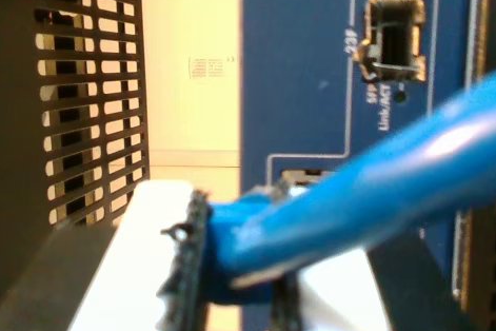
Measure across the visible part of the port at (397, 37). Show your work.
Actual span ≈ 1.0 cm
Edges: (364, 37), (420, 37)
Span in the image = 420 - 364 = 56 px
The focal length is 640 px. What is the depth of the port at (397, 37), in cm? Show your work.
Depth = focal length · actual span / span in the image = 640 · 1.0 / 56 = 11.4 cm
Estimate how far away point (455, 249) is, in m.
0.12
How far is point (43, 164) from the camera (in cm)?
36.1
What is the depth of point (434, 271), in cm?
8.6
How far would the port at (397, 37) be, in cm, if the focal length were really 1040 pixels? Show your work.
Depth = focal length · actual span / span in the image = 1040 · 1.0 / 56 = 18.6 cm
